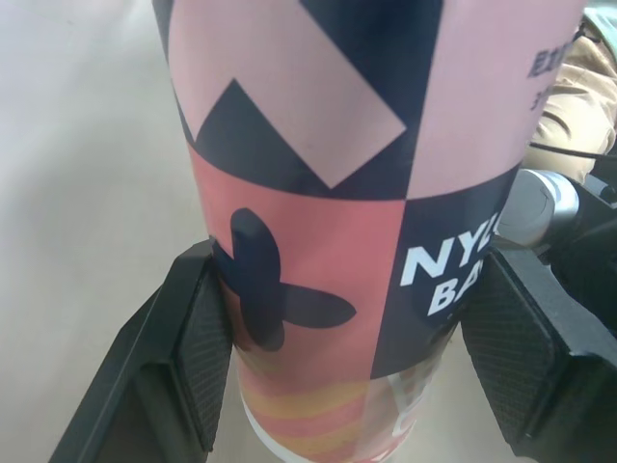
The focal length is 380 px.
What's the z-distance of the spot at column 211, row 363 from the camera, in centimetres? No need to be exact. It's roughly 7 centimetres from the lens.
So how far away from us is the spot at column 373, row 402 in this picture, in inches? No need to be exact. The depth is 3 inches.
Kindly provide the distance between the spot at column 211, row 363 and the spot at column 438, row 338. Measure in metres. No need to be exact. My estimate is 0.04 metres.
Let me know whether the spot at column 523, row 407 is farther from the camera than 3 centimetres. yes
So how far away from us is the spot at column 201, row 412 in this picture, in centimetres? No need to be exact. That's 6 centimetres.
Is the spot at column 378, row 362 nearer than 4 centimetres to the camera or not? no
